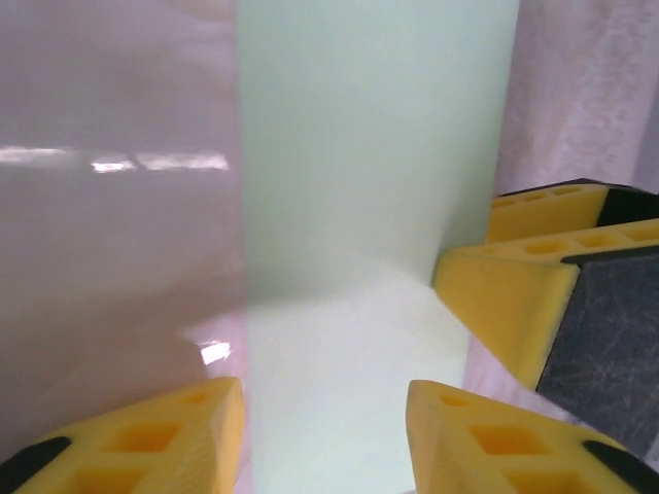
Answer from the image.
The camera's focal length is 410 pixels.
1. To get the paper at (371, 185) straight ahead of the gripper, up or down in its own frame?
Up.
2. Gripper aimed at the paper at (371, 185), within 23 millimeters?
No.
